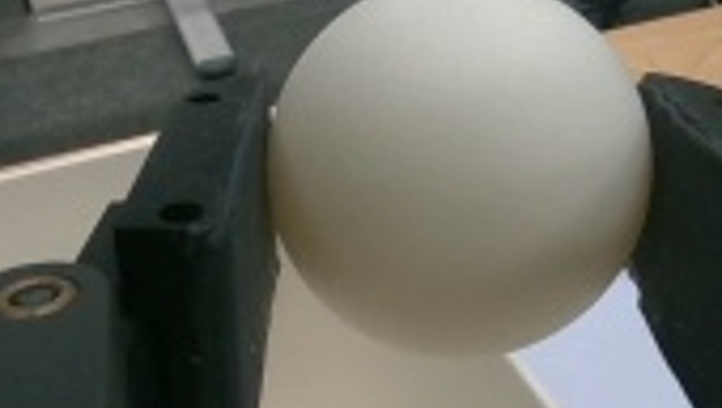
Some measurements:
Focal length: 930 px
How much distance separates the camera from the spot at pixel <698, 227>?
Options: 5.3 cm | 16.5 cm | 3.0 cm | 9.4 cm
9.4 cm

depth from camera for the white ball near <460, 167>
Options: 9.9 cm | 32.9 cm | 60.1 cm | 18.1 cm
9.9 cm

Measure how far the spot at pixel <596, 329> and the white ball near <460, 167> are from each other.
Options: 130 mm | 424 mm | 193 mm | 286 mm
286 mm

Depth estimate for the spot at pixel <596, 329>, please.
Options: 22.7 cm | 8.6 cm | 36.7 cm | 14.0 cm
36.7 cm

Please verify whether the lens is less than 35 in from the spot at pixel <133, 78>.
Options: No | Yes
No

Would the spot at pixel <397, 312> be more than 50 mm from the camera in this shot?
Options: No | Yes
Yes

